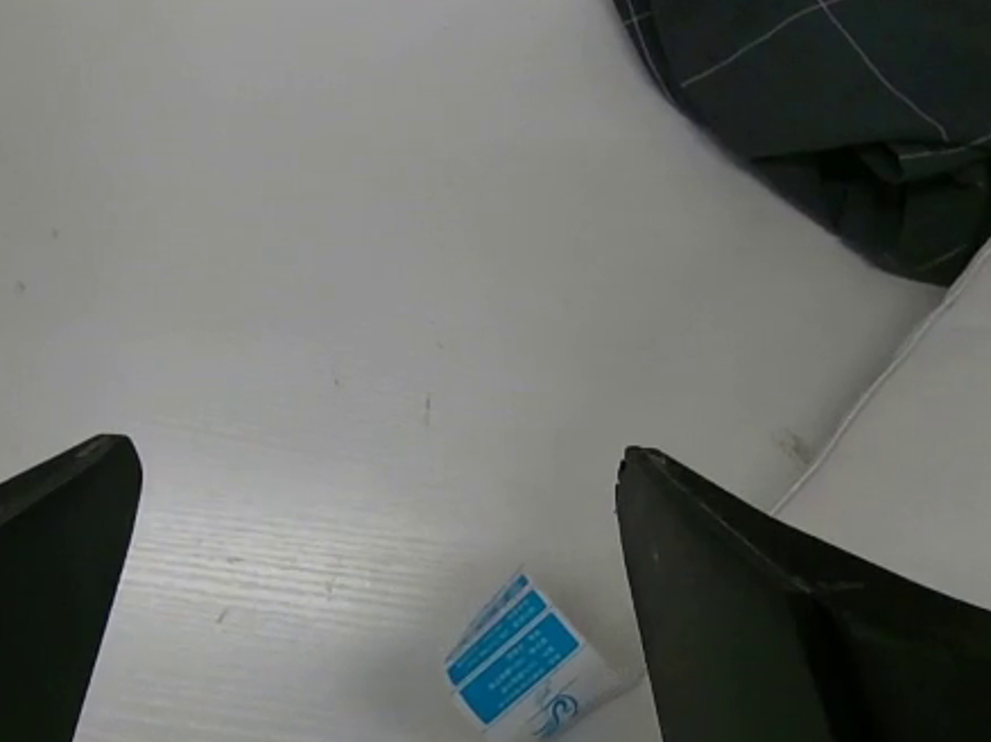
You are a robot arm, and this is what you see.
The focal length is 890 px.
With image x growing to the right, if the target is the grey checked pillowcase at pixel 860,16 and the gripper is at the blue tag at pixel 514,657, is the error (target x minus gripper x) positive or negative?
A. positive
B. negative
A
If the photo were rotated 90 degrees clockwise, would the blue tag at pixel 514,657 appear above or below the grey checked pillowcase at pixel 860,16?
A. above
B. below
A
